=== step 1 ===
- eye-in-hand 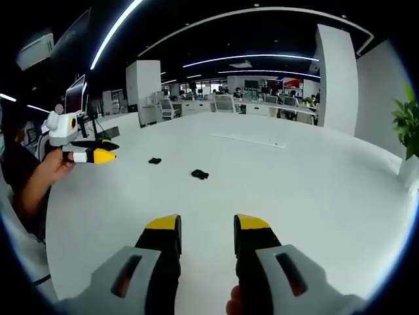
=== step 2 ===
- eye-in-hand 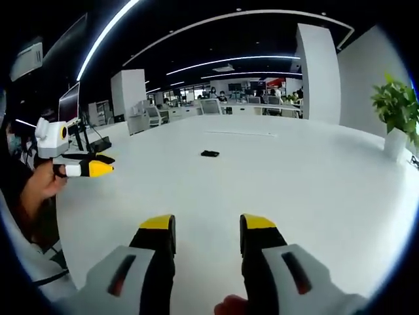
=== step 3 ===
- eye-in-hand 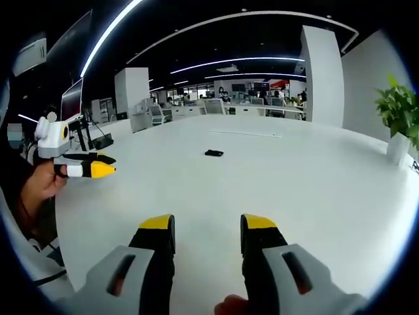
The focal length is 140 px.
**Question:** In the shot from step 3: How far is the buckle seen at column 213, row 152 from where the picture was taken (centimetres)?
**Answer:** 33.1 centimeters

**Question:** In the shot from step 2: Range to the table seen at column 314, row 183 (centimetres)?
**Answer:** 18.5 centimeters

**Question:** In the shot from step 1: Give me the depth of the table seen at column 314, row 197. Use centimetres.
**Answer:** 18.0 centimeters

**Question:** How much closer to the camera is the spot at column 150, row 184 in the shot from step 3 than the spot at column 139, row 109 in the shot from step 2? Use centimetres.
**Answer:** 364.8 centimeters

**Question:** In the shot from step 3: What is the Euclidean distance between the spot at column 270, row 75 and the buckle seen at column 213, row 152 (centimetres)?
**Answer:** 588.0 centimeters

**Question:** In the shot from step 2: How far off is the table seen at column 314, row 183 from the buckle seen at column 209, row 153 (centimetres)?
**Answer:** 24.0 centimeters

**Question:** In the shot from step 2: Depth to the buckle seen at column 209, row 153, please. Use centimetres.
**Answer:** 33.3 centimeters

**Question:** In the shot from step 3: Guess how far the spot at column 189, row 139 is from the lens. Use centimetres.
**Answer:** 46.2 centimeters

